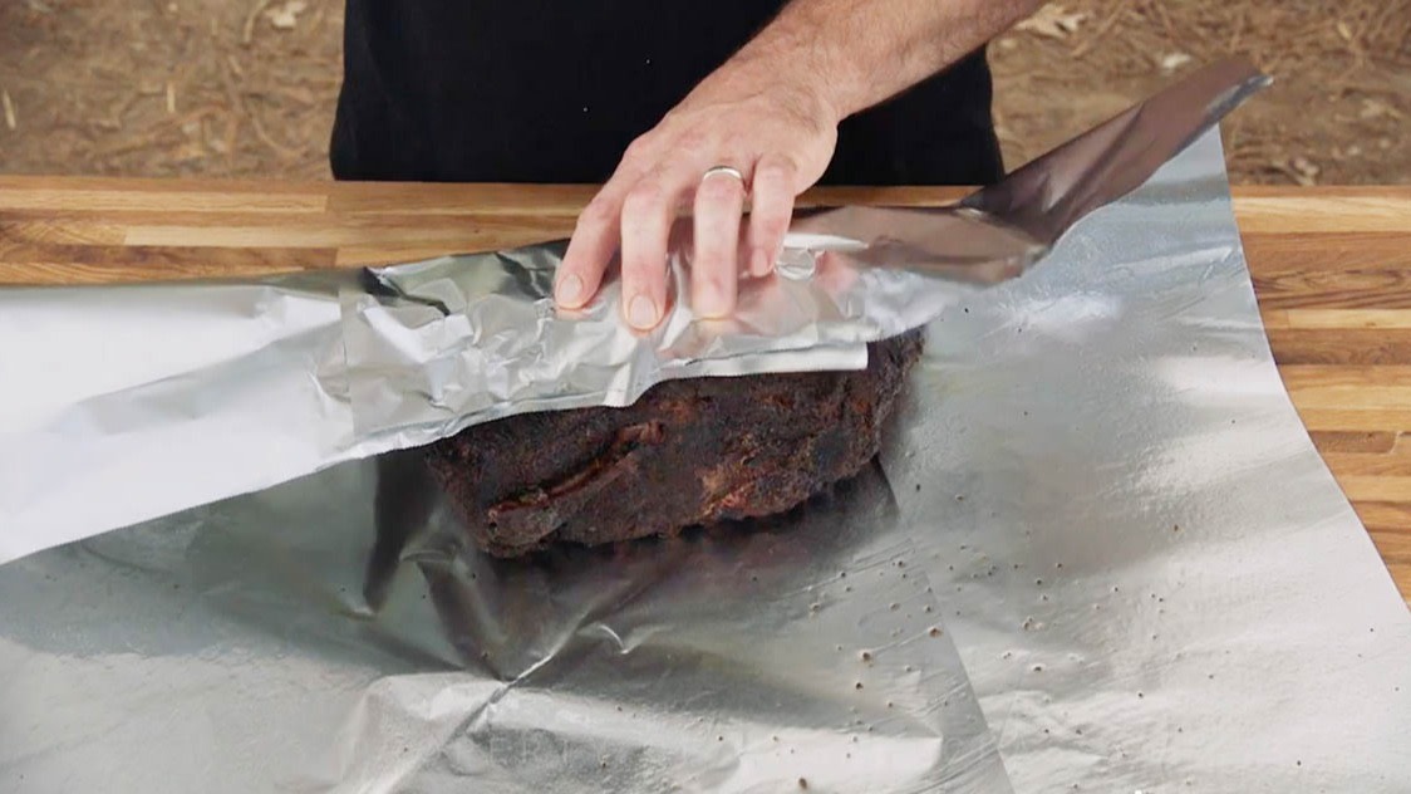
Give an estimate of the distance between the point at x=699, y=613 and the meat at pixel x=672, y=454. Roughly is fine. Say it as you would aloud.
Eight centimetres.
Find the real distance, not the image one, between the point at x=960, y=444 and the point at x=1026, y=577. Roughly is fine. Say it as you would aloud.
Ten centimetres.
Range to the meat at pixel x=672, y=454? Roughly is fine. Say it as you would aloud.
One hundred eighteen centimetres.
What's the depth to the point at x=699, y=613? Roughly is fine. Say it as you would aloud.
One hundred eighteen centimetres.
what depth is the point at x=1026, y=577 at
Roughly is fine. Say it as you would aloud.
One hundred nineteen centimetres.
